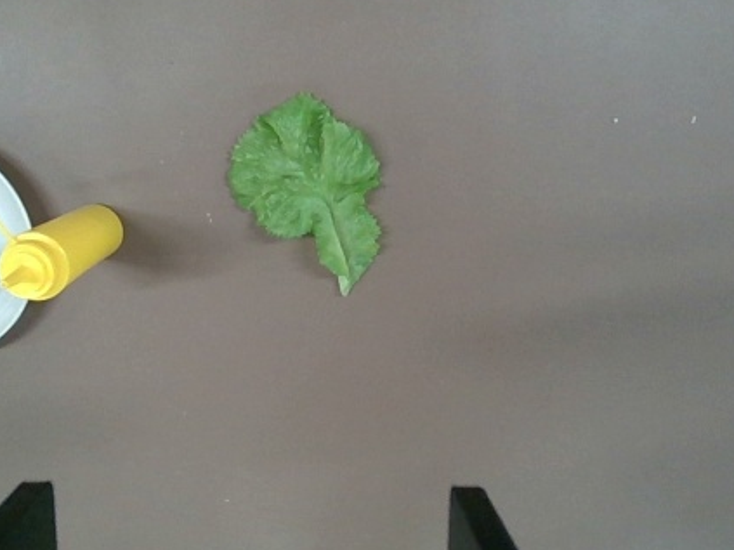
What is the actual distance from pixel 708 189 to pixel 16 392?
25.34 inches

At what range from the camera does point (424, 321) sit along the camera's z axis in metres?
0.609

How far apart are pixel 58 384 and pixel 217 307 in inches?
6.63

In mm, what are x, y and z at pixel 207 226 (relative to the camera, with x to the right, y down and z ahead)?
(-140, -42, 575)

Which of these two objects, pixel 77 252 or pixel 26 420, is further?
pixel 26 420

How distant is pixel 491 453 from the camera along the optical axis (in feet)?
2.114

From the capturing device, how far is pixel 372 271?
0.595 metres

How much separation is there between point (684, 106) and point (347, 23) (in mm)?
289

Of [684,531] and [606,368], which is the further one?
[684,531]

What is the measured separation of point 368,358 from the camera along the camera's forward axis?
614 millimetres

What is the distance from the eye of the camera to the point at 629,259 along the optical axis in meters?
0.609

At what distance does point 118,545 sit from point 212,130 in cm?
41.3

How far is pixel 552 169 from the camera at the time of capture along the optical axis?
585 millimetres

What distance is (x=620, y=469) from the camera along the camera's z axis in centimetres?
65.7

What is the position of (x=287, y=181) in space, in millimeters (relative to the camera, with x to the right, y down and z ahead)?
(-67, -78, 556)

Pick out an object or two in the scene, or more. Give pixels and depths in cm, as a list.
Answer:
- leaf [308,177]: 55.6 cm

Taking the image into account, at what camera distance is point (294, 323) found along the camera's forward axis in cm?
60.1

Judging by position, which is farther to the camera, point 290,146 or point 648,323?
point 648,323
